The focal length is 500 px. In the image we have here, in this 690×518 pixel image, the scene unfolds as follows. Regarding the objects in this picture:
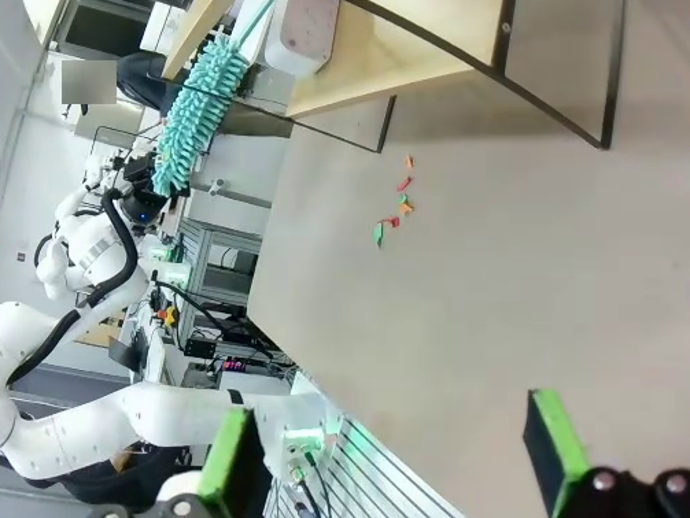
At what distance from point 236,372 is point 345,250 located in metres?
1.745

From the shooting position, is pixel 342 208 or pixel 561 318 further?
pixel 342 208

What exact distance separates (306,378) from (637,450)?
2.596 ft

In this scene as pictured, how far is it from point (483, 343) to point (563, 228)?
14.1 cm

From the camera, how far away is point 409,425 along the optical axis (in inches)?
21.82

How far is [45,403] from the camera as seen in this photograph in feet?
14.445

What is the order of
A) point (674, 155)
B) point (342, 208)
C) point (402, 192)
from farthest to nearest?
1. point (342, 208)
2. point (402, 192)
3. point (674, 155)

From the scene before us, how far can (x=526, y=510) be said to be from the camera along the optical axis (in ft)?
1.295

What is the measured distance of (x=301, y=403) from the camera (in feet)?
3.152

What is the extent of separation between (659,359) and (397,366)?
329mm

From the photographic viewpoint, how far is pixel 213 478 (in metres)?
0.099

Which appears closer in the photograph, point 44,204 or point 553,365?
point 553,365

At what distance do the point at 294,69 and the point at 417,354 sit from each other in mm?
376

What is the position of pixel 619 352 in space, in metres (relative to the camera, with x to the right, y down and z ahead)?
(0.222, 0.074, 0.357)

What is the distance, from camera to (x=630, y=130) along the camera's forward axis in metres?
0.380

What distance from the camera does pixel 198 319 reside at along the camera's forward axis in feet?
7.667

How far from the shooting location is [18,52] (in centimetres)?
376.6

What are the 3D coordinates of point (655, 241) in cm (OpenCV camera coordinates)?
(24.7, -1.5, 34.7)

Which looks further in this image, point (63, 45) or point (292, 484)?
point (63, 45)

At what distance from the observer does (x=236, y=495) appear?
0.100 m

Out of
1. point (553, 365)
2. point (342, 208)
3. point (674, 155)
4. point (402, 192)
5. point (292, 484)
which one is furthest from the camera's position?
point (292, 484)

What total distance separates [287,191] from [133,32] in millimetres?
4739

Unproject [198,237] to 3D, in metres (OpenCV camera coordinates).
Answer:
(-0.689, -0.102, 2.281)
